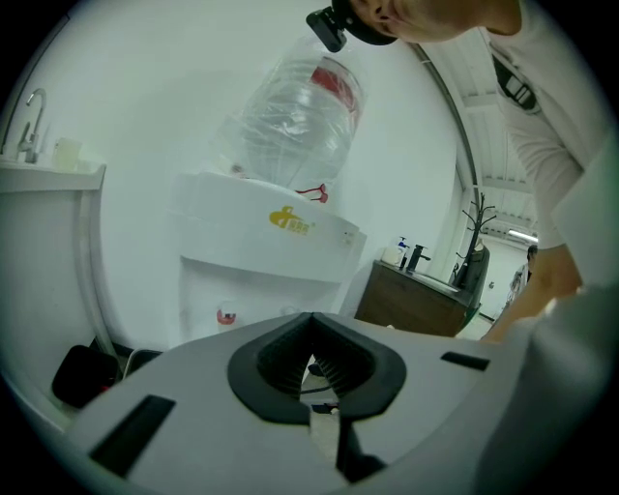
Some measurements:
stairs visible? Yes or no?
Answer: No
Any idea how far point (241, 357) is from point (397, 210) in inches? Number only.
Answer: 34.4
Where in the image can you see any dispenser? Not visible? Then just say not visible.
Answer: (262, 252)
